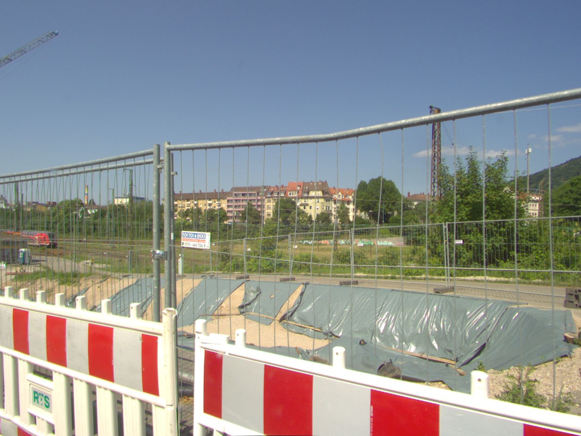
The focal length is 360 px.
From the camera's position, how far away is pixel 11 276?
109 ft

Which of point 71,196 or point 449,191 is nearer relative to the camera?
point 71,196

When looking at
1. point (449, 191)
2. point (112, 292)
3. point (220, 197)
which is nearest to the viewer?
point (220, 197)

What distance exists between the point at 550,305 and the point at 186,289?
15587 millimetres

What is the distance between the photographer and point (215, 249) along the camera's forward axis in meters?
1.86

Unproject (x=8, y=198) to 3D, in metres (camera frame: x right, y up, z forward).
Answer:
(-2.98, 0.19, 3.62)

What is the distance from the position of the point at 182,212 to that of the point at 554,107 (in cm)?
178

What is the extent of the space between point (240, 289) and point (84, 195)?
44.5 ft

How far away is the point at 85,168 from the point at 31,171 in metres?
0.76

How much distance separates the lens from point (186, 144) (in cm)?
209

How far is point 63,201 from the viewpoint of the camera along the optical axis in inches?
108

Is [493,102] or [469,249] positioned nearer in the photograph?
[493,102]

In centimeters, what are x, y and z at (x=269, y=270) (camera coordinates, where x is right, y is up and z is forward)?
(-140, -337, 2363)

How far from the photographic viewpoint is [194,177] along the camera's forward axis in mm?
2046

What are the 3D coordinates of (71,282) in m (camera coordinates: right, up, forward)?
(-16.25, -4.57, 25.63)

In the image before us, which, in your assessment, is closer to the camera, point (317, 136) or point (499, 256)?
point (317, 136)

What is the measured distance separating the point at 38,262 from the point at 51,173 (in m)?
65.3

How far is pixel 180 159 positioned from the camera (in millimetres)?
2080

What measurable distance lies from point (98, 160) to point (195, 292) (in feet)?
53.9

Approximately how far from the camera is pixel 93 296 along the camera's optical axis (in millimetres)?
22528

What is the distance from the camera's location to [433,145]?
26617 millimetres

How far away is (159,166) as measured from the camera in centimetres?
220

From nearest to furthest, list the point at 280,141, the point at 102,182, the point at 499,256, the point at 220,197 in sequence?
the point at 280,141, the point at 220,197, the point at 102,182, the point at 499,256
